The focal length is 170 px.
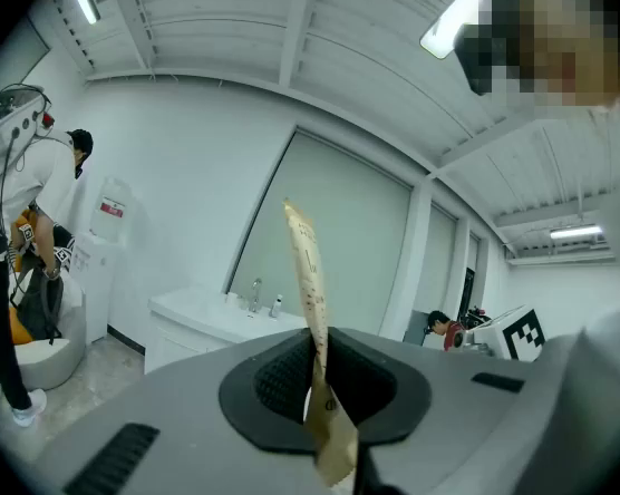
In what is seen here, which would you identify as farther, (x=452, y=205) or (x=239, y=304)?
(x=452, y=205)

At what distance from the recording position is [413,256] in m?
1.512

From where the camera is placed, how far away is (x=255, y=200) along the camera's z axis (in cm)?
124.5

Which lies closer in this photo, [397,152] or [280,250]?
[280,250]

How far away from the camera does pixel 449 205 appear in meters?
1.782

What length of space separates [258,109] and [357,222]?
1.453m

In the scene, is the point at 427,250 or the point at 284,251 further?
the point at 427,250

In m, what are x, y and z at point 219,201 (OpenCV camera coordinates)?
(-0.691, -0.352, 1.183)

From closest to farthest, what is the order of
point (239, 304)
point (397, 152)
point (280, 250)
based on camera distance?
point (239, 304) < point (280, 250) < point (397, 152)

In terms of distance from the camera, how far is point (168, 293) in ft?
2.591

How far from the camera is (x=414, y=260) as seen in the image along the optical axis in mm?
1511

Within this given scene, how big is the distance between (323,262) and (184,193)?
4.192ft

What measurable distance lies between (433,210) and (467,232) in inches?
24.39

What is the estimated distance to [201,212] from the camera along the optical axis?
114.5cm

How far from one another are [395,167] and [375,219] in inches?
25.53

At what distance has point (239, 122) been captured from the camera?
1.267 m

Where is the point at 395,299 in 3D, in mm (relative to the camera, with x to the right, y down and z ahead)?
(838, 513, 1495)

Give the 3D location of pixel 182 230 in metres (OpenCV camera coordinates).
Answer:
(-0.955, -0.133, 1.101)

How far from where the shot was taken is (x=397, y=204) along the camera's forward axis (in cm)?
171.5

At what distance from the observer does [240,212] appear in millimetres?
1209

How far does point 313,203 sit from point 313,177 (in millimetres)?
263

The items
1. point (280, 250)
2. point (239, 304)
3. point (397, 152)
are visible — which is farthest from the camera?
point (397, 152)

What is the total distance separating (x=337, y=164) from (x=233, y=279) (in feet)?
4.762
